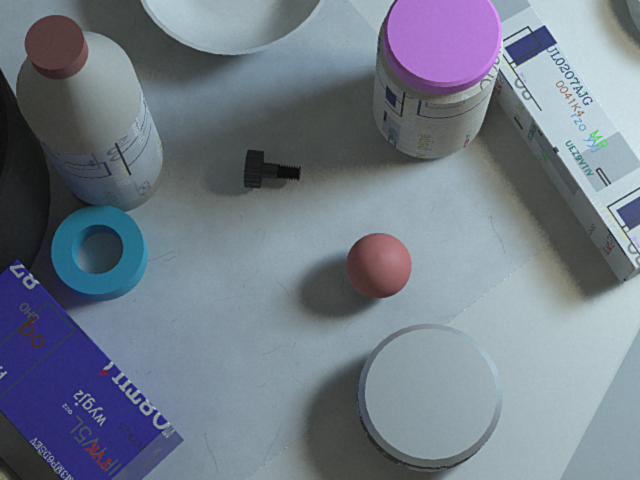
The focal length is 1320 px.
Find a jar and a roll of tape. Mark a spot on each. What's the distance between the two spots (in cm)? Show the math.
Jar: at (435, 73), depth: about 73.3 cm
Roll of tape: at (83, 230), depth: about 81.9 cm
Difference in the image plane: about 22.8 cm
Depth difference = 81.9 - 73.3 = 8.6 cm
Straight-line distance = sqrt(difference in the image plane^2 + depth difference^2) = sqrt(22.8^2 + 8.6^2) = 24.4 cm
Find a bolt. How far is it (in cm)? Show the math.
Pixel: (265, 170)
Edge pixels: (244, 168), (299, 173)
Size in pixels = sqrt((299 - 244)^2 + (173 - 168)^2) = 55 px
Real size: about 3.5 cm
Distance = focal length * real size / size in pixels = 1320 * 3.5 / 55 = 84.0 cm
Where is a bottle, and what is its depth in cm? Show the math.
Pixel: (89, 114)
Edge pixels: (40, 143), (138, 82)
Size in pixels = sqrt((138 - 40)^2 + (143 - 82)^2) = 115 px
Real size: about 6.5 cm
Distance = focal length * real size / size in pixels = 1320 * 6.5 / 115 = 74.6 cm
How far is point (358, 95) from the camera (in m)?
0.859
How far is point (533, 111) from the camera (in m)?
0.815
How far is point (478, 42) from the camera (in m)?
0.738
